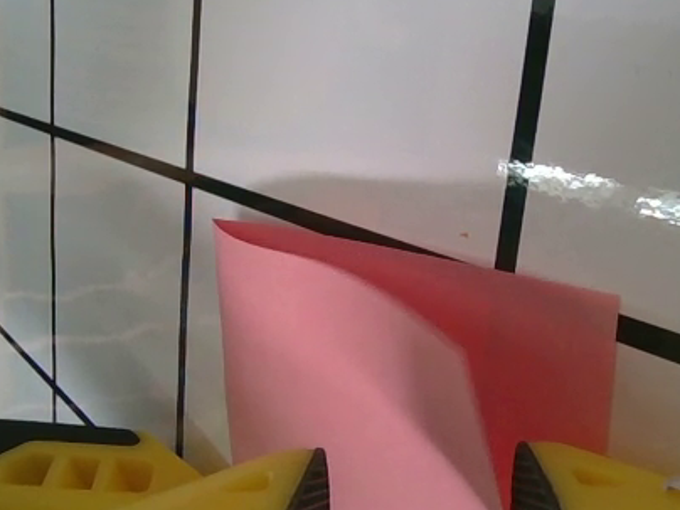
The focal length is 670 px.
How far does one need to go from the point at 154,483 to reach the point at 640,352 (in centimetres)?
12.5

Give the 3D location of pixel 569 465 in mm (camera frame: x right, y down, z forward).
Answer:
(28, 26, 79)

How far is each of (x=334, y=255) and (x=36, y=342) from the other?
201 millimetres

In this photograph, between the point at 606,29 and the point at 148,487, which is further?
the point at 148,487

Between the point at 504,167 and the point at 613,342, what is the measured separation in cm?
3.1

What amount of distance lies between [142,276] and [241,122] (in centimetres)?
7.0

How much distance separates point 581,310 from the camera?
0.093 m

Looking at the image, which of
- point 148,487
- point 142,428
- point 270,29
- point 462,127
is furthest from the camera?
point 142,428

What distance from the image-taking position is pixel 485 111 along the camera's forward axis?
0.334ft

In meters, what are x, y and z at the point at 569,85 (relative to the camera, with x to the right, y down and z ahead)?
(0.032, -0.024, 0.090)

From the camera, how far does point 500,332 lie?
10.3 cm

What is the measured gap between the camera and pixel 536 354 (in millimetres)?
99

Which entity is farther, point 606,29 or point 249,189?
point 249,189

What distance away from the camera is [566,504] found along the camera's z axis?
6.9 cm

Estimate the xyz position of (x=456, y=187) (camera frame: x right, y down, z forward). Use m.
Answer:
(0.019, -0.011, 0.108)

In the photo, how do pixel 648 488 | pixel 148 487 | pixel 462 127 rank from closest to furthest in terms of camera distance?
pixel 648 488
pixel 462 127
pixel 148 487

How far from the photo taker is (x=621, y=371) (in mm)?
89

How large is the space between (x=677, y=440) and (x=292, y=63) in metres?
0.100

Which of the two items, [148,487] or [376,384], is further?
[148,487]

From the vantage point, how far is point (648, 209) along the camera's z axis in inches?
3.29

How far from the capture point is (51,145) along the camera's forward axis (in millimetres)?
250

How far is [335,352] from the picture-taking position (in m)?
0.131

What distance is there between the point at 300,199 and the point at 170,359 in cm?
7.7
